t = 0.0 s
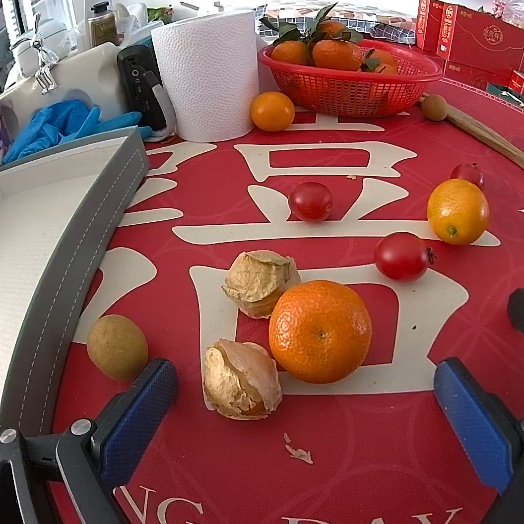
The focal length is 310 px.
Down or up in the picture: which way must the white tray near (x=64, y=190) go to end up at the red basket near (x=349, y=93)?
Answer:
up
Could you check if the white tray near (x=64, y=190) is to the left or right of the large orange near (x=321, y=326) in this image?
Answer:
left
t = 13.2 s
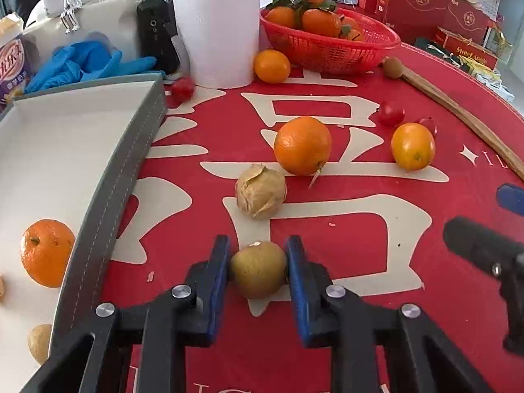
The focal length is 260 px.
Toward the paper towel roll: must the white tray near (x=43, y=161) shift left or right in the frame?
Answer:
right
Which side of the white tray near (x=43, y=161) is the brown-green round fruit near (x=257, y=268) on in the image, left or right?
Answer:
right
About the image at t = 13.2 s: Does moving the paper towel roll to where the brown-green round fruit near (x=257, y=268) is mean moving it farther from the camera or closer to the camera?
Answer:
closer
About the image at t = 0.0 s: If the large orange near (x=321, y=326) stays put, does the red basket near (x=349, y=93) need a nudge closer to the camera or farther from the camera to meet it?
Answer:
closer
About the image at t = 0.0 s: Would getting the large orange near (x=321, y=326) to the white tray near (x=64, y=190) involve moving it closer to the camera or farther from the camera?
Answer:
farther
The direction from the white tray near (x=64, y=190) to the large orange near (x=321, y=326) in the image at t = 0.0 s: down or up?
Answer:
down
